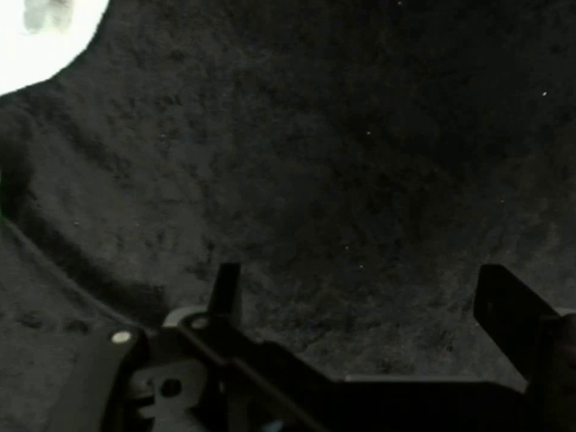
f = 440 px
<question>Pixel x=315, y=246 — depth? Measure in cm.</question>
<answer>24.7 cm</answer>
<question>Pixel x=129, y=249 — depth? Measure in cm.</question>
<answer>24.2 cm</answer>
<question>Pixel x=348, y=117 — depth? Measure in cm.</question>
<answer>23.0 cm</answer>
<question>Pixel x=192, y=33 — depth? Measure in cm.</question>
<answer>21.7 cm</answer>
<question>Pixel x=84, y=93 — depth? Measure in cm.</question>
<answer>22.0 cm</answer>
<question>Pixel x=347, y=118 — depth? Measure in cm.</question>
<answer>23.0 cm</answer>
